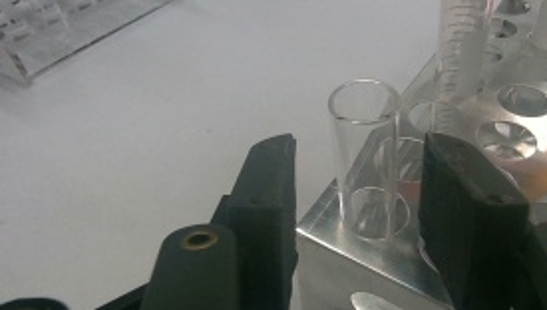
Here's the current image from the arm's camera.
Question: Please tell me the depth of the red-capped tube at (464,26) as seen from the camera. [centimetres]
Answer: 13.0 cm

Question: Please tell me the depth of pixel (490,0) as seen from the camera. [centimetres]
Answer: 12.6 cm

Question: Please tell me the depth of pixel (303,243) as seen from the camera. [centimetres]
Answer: 11.7 cm

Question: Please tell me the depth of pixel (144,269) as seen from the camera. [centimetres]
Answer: 19.7 cm

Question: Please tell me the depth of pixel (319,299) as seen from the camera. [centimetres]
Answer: 13.3 cm

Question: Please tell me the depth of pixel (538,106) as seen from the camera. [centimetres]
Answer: 13.9 cm

